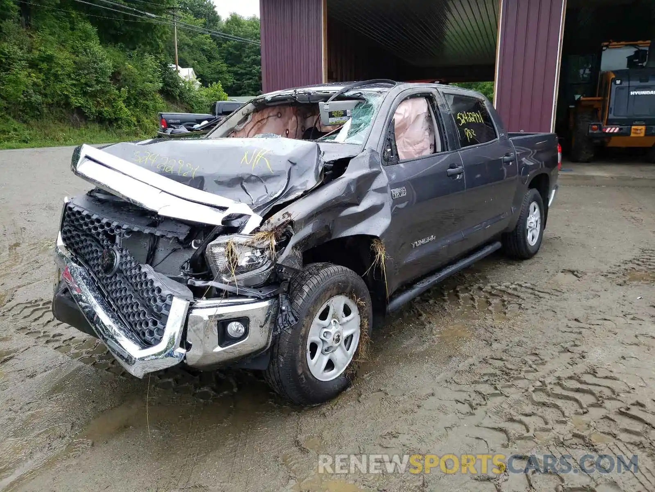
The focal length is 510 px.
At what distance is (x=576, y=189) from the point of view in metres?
9.91

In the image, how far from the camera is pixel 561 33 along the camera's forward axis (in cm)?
1051

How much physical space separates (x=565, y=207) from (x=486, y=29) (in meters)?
12.2

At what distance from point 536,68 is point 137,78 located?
24.1 m

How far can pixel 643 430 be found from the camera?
2635mm

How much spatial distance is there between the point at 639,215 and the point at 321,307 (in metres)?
6.84

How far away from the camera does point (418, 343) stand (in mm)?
3725

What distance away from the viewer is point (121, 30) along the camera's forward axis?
1262 inches

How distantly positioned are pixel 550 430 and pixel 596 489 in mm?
422

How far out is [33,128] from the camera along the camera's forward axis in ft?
71.7

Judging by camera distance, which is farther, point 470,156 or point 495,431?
point 470,156

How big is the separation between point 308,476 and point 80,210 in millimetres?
2013

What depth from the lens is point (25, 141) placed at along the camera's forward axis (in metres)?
20.6

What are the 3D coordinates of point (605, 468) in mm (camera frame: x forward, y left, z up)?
(2385, -1291, -1030)

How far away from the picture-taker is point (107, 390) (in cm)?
314

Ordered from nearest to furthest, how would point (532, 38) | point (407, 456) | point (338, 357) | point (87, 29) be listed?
point (407, 456)
point (338, 357)
point (532, 38)
point (87, 29)

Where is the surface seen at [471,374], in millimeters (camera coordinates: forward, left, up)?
(3262, -915, -819)

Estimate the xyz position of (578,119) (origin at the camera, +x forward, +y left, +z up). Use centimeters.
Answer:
(1358, -665, 335)

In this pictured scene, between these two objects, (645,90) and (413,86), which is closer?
(413,86)

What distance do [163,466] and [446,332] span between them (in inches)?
88.1

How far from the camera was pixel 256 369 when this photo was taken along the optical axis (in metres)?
2.76

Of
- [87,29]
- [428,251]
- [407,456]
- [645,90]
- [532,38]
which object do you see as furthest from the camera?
[87,29]

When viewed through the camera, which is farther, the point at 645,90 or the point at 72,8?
the point at 72,8
